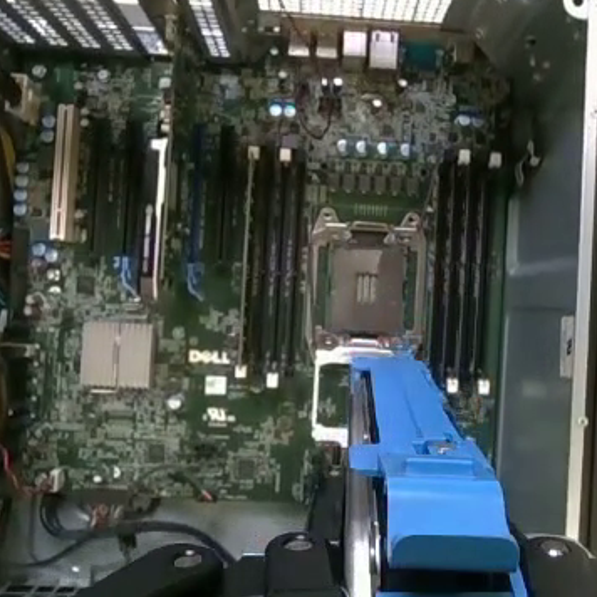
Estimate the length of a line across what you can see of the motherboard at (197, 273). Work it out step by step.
Real size ≈ 31.5 cm
Edge pixels: (14, 273), (500, 273)
Size in pixels = 500 - 14 = 486 px
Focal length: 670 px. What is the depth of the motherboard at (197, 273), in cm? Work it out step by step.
Depth = focal length * real size / size in pixels = 670 * 31.5 / 486 = 43.4 cm
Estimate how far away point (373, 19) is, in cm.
40.6
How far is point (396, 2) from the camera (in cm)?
37.8
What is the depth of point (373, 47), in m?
0.412
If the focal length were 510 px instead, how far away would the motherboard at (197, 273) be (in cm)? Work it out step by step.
Depth = focal length * real size / size in pixels = 510 * 31.5 / 486 = 33.1 cm
